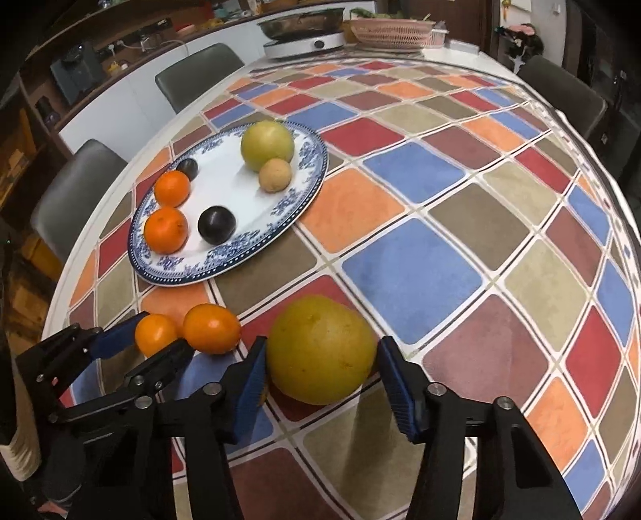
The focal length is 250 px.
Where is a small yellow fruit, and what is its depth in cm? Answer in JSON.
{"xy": [275, 176], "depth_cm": 18.1}
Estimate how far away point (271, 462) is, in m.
0.106
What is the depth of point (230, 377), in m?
0.082
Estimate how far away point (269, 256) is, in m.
0.170
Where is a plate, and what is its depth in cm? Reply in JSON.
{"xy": [223, 181], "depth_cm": 22.0}
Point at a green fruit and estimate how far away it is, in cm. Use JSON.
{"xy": [321, 345], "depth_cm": 8.9}
